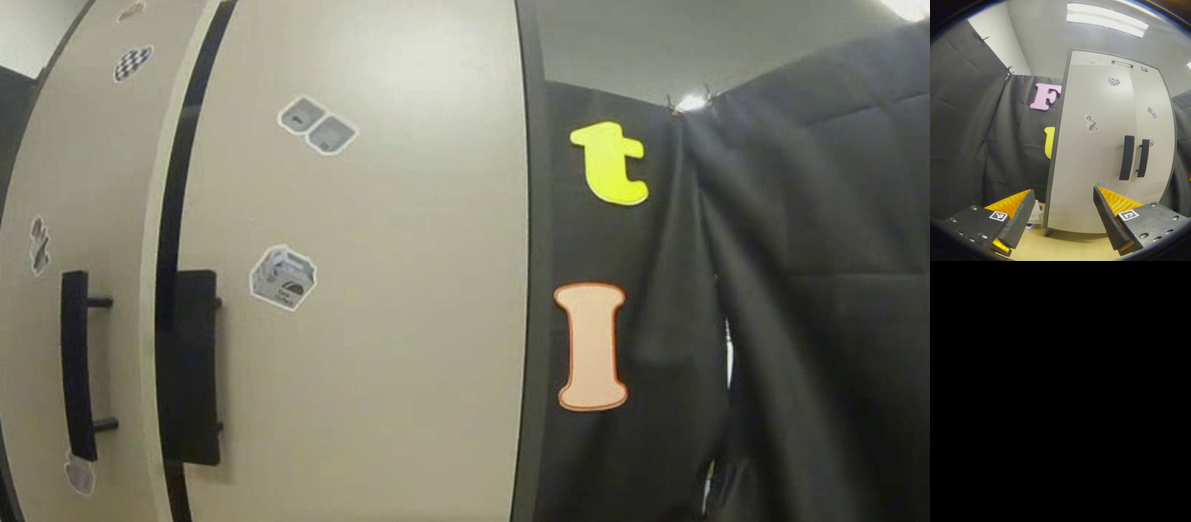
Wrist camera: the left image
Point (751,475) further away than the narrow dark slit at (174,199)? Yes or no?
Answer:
yes
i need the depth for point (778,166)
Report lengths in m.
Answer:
Its depth is about 0.90 m.
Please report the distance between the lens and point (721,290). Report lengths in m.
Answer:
Estimated at 1.06 m.
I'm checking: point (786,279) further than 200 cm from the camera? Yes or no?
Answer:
no
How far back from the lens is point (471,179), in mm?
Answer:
It's 319 mm away.
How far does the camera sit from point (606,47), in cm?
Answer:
Around 143 cm.
